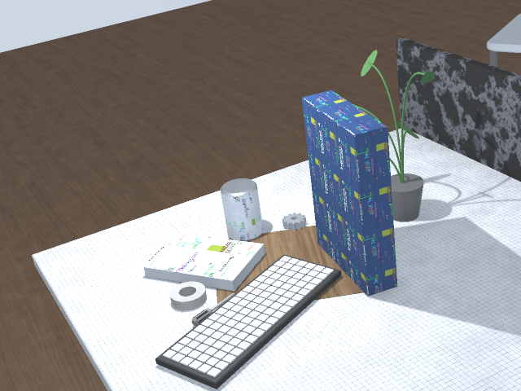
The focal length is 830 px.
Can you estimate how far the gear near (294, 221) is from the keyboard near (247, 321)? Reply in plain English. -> Straight-line distance, the keyboard near (247, 321) to the gear near (294, 221): 1.1 feet.
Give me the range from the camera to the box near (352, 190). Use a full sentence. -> The camera is separated from the box near (352, 190) by 4.6 feet.
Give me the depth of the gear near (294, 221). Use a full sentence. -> The photo places the gear near (294, 221) at a depth of 5.6 feet.
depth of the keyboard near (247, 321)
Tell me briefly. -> The depth of the keyboard near (247, 321) is 4.6 feet.
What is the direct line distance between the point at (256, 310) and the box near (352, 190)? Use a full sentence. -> The real-world distance between the point at (256, 310) and the box near (352, 190) is approximately 0.9 feet.
